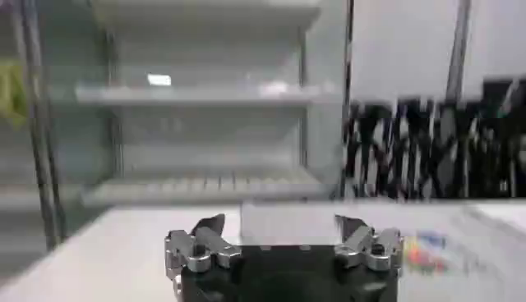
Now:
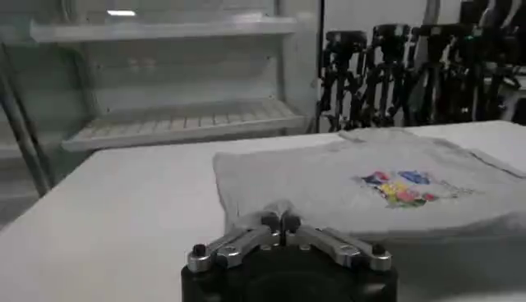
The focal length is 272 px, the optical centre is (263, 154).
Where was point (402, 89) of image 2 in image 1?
[429, 161]
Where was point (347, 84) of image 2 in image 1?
[372, 153]
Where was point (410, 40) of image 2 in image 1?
[434, 113]
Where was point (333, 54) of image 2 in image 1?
[356, 124]
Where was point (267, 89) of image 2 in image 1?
[290, 156]
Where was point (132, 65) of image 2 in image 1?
[161, 125]
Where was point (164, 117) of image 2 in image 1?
[184, 177]
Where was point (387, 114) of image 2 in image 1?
[415, 185]
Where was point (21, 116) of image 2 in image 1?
[48, 169]
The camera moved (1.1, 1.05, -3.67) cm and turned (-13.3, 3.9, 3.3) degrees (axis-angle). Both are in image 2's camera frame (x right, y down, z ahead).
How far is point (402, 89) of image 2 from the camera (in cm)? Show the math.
Same point in image 1: (429, 161)
Lens distortion: small
Without the rotation = (429, 161) rotated by (13.3, -3.9, -3.3) degrees = (407, 89)
Disparity in x = 407 − 402 = 5 px, too small to triangulate
Depth by eye ≈ 143.8 cm
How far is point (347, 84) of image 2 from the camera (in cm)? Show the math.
Same point in image 1: (372, 153)
Lens distortion: small
Without the rotation = (372, 153) rotated by (13.3, -3.9, -3.3) degrees = (352, 84)
Disparity in x = 352 − 347 = 5 px, too small to triangulate
Depth by eye ≈ 123.0 cm
